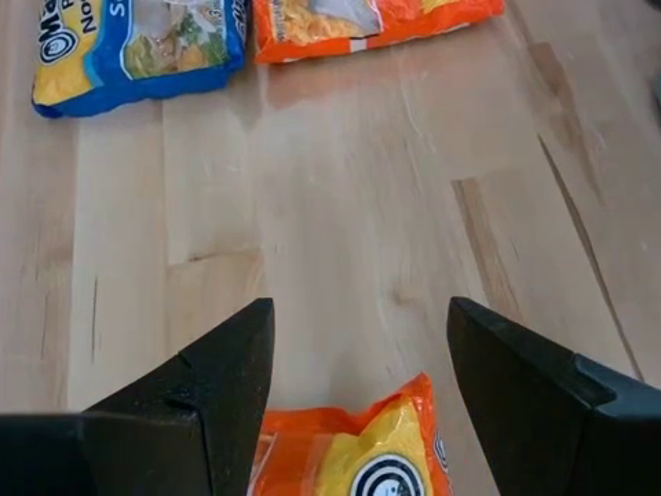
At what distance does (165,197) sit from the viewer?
0.21 metres

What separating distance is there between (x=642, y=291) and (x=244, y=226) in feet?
0.54

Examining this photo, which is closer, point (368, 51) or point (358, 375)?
point (358, 375)

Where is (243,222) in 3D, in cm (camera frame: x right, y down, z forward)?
(-3.9, -1.1, 20.3)

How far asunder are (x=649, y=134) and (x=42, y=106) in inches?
11.17

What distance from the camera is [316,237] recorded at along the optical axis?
7.73 inches

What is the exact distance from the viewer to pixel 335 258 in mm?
192

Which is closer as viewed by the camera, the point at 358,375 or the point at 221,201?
the point at 358,375

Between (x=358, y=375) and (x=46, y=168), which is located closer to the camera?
(x=358, y=375)

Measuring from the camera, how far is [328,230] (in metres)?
0.20

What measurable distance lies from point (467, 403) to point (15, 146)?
251mm

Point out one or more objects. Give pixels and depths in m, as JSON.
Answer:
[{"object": "orange packet", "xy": [353, 455], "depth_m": 0.137}]

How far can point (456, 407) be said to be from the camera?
0.547 ft

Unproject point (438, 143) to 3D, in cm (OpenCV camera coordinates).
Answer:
(4.9, -4.7, 20.5)

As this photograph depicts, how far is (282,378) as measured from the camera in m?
0.18

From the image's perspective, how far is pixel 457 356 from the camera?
0.333 feet

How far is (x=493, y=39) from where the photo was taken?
0.729ft

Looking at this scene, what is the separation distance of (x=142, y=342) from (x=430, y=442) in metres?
0.12
